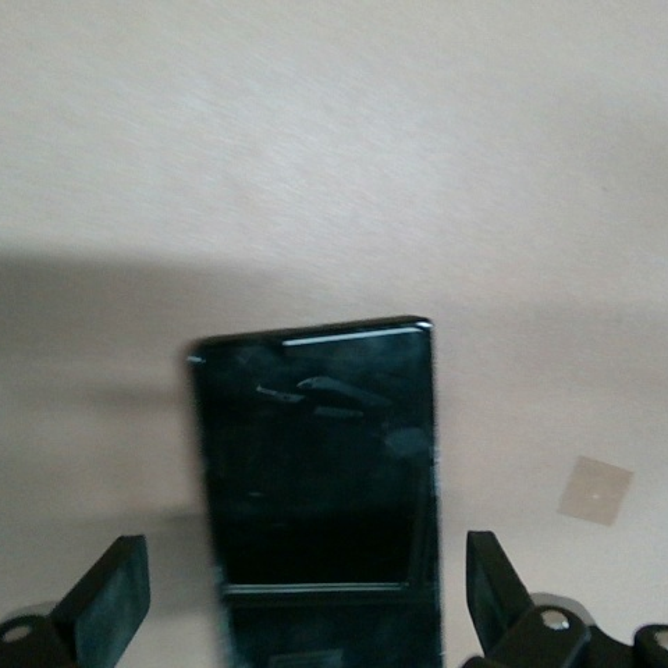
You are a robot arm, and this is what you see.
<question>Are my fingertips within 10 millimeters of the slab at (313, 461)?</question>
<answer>Nope</answer>
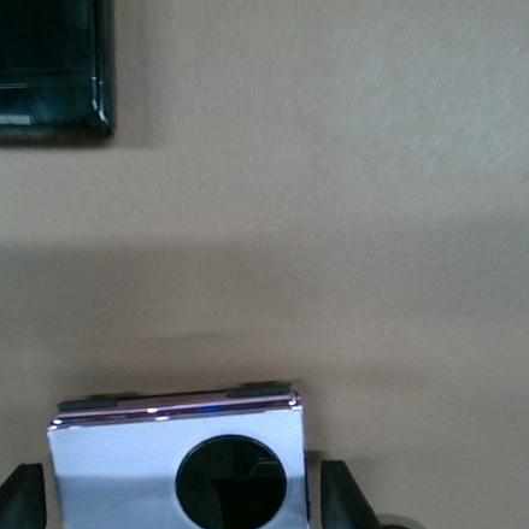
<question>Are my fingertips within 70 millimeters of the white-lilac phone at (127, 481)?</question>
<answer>Yep</answer>
